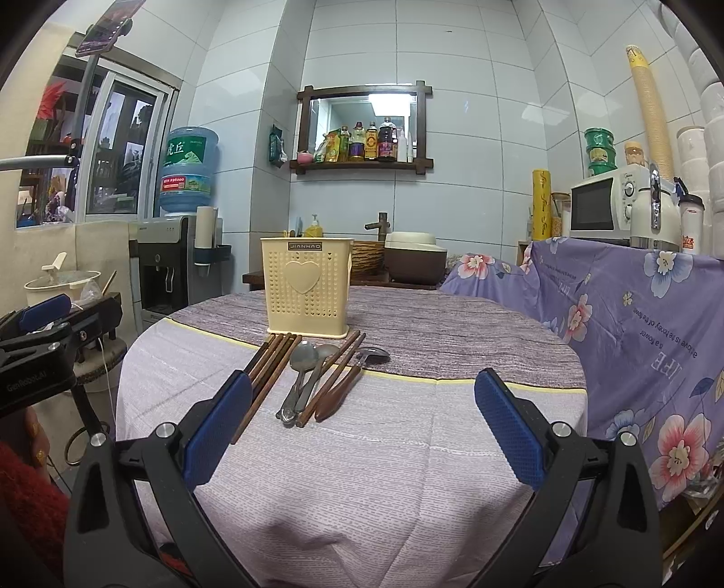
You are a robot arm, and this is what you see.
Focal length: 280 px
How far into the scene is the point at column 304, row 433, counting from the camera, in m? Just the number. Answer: 0.206
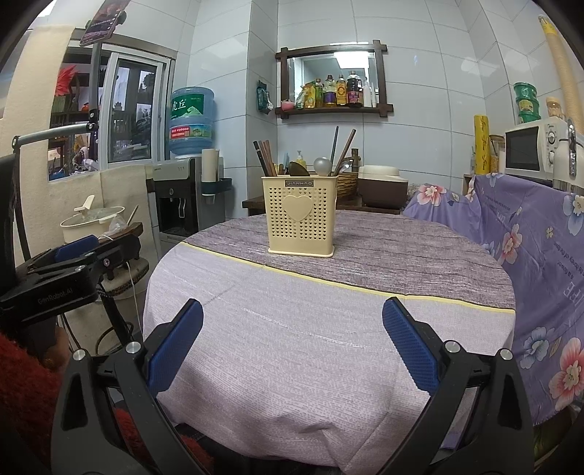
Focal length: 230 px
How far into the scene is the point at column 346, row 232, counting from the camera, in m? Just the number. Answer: 0.585
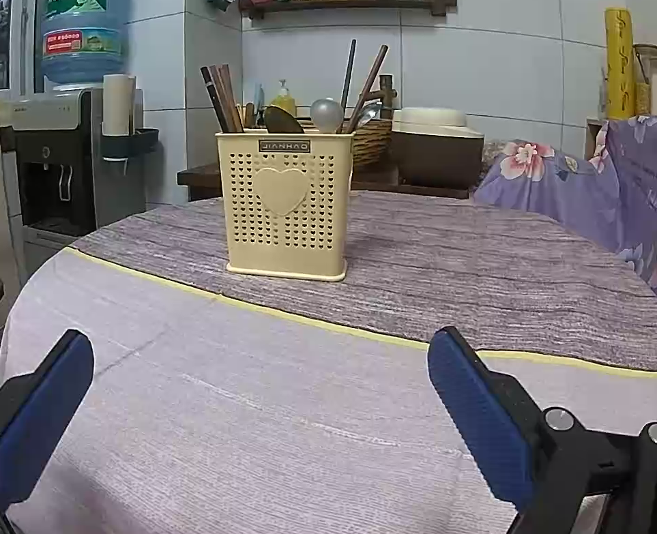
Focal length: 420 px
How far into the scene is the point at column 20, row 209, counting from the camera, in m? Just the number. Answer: 1.037
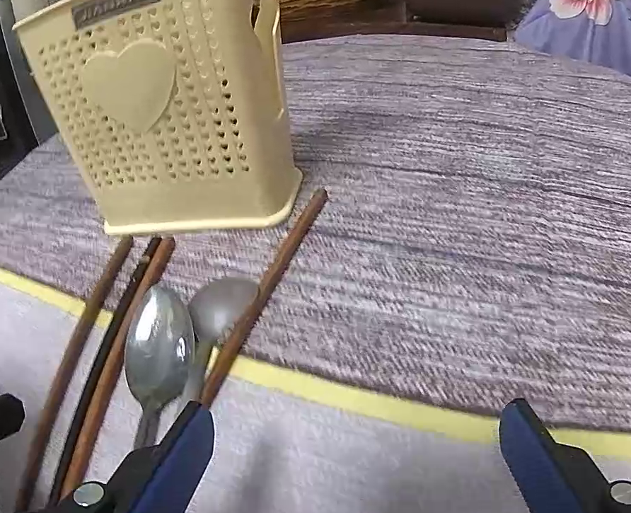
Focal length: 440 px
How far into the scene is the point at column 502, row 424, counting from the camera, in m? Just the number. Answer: 0.104
